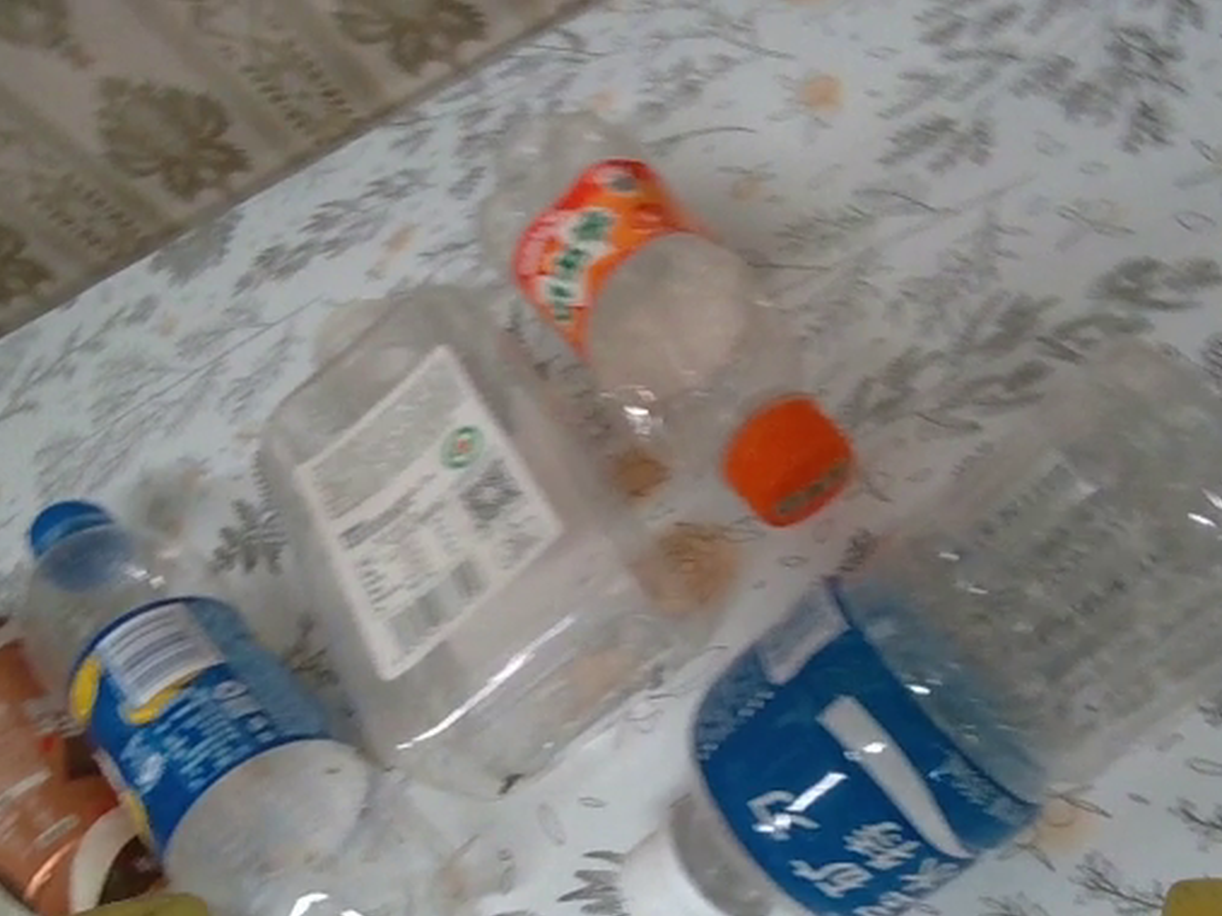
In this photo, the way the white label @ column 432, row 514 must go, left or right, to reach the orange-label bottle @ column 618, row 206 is right.
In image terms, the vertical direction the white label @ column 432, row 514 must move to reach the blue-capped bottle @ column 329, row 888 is down.
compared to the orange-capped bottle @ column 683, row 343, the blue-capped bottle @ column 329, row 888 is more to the left in this shot.
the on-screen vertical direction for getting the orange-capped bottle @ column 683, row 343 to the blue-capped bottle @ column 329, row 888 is down
